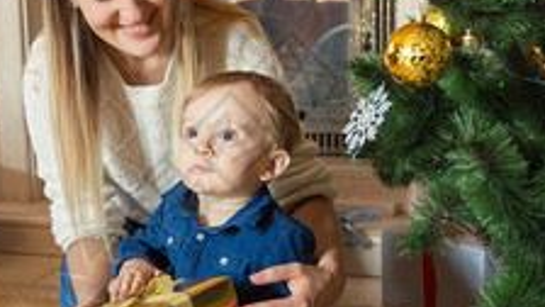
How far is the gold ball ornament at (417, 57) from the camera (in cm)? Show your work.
Edge pixels: (383, 53), (452, 53)
Actual size ~ 7.5 cm
Apparent size = 452 - 383 = 69 px
Focal length ~ 880 px
Distance = focal length * actual size / apparent size = 880 * 7.5 / 69 = 95.7 cm
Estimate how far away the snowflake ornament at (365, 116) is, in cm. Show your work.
Edge pixels: (383, 84), (349, 155)
Actual size ~ 9.5 cm
Apparent size = sqrt((383 - 349)**2 + (155 - 84)**2) = 79 px
Distance = focal length * actual size / apparent size = 880 * 9.5 / 79 = 105.8 cm
